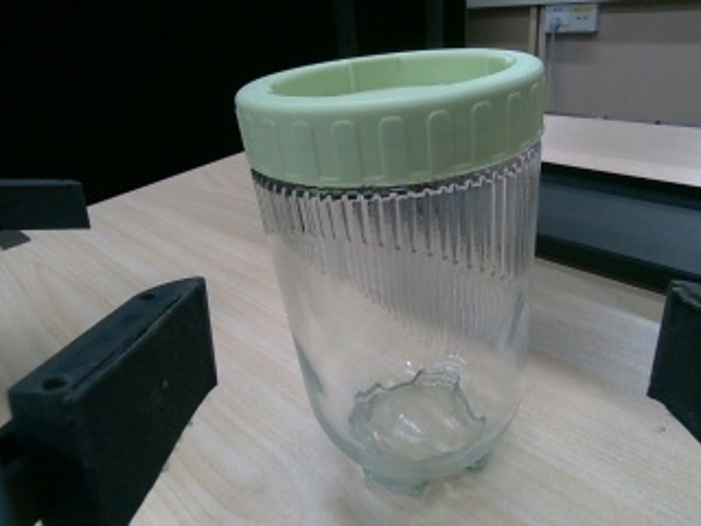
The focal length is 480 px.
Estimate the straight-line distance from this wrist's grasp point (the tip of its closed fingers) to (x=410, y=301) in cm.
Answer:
0.7

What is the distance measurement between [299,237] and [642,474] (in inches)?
5.84

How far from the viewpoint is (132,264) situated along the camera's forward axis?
0.362 metres

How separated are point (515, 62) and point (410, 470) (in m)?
0.125

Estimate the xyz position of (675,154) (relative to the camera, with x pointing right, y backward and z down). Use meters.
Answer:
(0.299, -0.414, -0.100)

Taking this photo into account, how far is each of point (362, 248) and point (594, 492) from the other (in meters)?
0.126

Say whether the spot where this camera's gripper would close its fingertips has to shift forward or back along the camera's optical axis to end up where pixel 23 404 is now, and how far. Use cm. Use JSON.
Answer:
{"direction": "back", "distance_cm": 5.3}

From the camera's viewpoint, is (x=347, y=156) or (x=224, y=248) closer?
(x=347, y=156)

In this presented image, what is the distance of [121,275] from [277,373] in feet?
0.573

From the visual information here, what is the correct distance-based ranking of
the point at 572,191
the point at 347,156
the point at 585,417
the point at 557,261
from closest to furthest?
the point at 347,156 → the point at 585,417 → the point at 557,261 → the point at 572,191

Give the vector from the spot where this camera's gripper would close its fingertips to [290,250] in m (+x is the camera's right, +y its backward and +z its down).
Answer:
(-0.033, -0.011, -0.010)

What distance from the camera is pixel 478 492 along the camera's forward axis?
0.542 feet

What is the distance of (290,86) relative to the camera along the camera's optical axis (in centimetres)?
14.1

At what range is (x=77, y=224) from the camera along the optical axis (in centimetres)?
24.2

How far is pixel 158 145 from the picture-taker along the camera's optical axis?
91.8 centimetres

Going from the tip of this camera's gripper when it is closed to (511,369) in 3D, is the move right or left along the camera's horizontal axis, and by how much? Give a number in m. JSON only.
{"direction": "right", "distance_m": 0.032}

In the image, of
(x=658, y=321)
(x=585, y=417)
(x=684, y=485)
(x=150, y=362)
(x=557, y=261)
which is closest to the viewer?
(x=150, y=362)

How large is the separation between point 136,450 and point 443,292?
0.240ft

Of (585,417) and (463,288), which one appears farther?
(585,417)

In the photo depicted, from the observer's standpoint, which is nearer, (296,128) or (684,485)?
(296,128)

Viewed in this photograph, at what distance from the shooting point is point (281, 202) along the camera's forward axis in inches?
4.54

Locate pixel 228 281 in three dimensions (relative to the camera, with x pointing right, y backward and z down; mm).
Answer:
(-79, -319, 12)

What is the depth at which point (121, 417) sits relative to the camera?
2.63 inches

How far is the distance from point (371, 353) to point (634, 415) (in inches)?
4.98

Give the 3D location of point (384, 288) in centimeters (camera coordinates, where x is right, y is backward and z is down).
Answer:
(0.8, -11.5, 0.6)

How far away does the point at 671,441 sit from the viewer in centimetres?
16.9

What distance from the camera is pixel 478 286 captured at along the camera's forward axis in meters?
0.118
